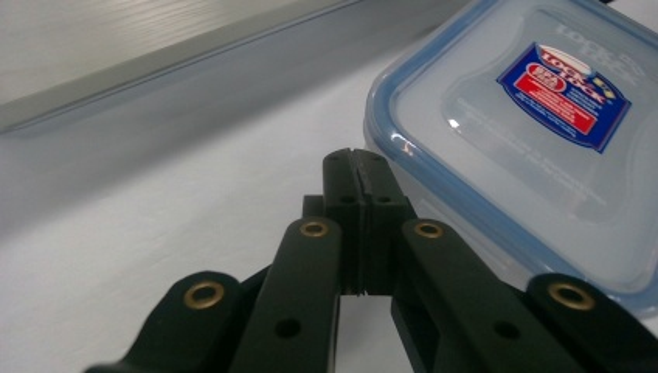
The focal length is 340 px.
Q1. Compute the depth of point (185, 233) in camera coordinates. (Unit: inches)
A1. 4.7 inches.

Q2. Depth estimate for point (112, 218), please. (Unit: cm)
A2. 11.9 centimetres.

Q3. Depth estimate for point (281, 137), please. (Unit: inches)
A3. 5.7 inches.

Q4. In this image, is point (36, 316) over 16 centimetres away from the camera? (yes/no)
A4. No.

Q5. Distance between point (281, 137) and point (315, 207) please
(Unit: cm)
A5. 6.5 centimetres.

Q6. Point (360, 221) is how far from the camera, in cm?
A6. 8.2 centimetres.

